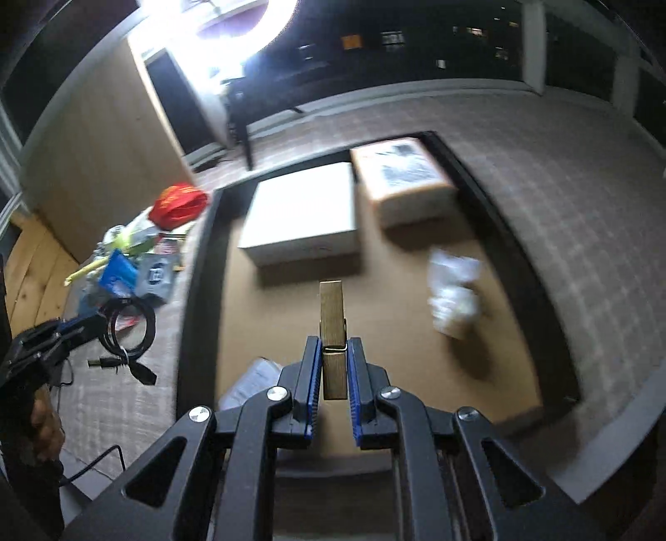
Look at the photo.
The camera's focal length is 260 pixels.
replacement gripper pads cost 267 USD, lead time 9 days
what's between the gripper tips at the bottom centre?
a wooden clothespin
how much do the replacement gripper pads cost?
267 USD
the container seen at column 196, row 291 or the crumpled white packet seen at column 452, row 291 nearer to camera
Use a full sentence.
Of the container seen at column 196, row 291 and the crumpled white packet seen at column 452, row 291, the one in front from the camera's view is the crumpled white packet.
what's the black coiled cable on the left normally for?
connecting devices for power or data
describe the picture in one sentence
A gripper holds a wooden clothespin above a dark-rimmed tray with boxes and crumpled plastic in it, with a pile of packets and a cable off to the left.
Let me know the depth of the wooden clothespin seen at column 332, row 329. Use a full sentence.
From the lens, the wooden clothespin seen at column 332, row 329 is about 122 millimeters away.
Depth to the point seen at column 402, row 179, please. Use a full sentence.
Relative to the camera, the point seen at column 402, row 179 sits at a depth of 241 millimeters.
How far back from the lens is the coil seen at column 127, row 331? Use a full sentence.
The camera is separated from the coil seen at column 127, row 331 by 301 millimeters.
